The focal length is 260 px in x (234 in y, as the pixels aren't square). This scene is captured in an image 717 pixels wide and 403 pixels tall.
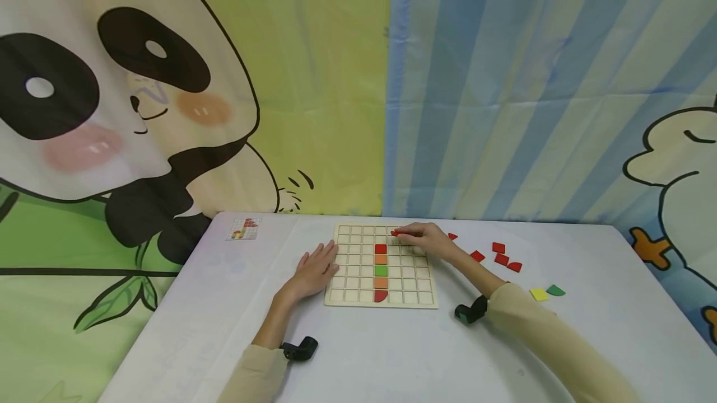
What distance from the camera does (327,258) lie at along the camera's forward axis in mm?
551

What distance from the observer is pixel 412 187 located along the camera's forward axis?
1.877 ft

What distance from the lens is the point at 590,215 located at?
644mm

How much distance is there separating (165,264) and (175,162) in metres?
0.239

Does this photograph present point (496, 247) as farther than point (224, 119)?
Yes

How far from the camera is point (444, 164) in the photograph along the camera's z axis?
520 mm

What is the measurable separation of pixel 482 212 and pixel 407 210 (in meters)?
0.185

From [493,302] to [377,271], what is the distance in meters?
0.223

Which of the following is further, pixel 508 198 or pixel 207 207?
pixel 207 207

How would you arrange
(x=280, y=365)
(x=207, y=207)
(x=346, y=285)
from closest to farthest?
1. (x=280, y=365)
2. (x=346, y=285)
3. (x=207, y=207)

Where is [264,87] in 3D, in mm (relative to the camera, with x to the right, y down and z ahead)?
(-153, -202, 416)

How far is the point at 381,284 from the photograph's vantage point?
53.1cm

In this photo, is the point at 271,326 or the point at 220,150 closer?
the point at 271,326

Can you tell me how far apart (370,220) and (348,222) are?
0.055 meters

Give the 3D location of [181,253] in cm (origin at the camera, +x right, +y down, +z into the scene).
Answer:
(-40.0, 12.6, 58.2)

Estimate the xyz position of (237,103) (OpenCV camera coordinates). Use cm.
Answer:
(-21.2, -18.8, 44.8)

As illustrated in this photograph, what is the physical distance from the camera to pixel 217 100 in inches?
17.80

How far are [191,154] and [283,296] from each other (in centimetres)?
37.8

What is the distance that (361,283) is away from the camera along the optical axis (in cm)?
53.7

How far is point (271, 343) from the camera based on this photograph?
40.0cm

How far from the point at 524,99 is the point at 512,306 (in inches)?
14.01

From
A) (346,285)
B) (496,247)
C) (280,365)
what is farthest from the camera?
(496,247)

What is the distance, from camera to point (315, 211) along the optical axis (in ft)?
2.202
